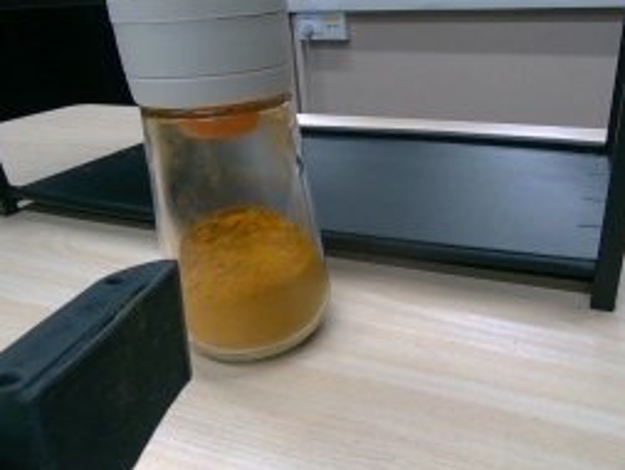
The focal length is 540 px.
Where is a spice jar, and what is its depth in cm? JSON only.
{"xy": [201, 30], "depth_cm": 19.9}
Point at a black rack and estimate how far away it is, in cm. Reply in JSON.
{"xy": [515, 204], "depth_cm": 41.4}
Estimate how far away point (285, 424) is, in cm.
22.9
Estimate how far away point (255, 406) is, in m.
0.239
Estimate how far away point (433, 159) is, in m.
0.519
